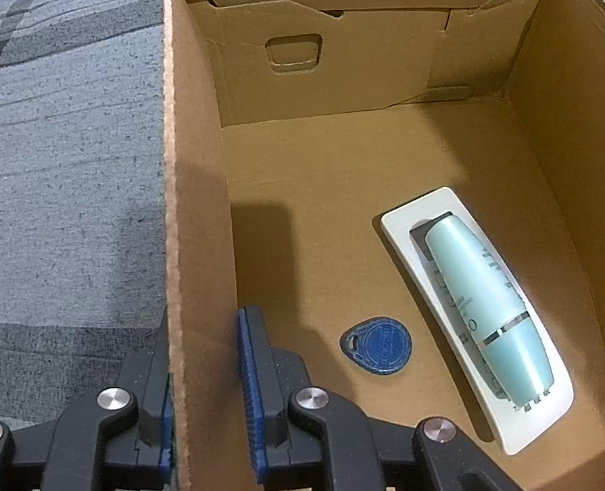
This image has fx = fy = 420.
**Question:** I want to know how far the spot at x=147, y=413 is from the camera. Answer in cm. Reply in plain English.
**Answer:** From where the picture was taken, the spot at x=147, y=413 is about 7.4 cm away.

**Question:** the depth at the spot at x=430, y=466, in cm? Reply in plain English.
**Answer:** Relative to the camera, the spot at x=430, y=466 sits at a depth of 6.7 cm.

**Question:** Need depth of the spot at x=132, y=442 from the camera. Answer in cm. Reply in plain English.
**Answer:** The camera sees the spot at x=132, y=442 at a depth of 6.9 cm.

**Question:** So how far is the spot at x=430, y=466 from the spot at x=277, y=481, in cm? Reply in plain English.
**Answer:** The segment joining the spot at x=430, y=466 and the spot at x=277, y=481 has a length of 2.9 cm.

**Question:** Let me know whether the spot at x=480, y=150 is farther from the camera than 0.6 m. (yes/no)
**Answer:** No.

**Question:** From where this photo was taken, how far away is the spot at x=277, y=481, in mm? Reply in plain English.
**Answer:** Relative to the camera, the spot at x=277, y=481 sits at a depth of 73 mm.

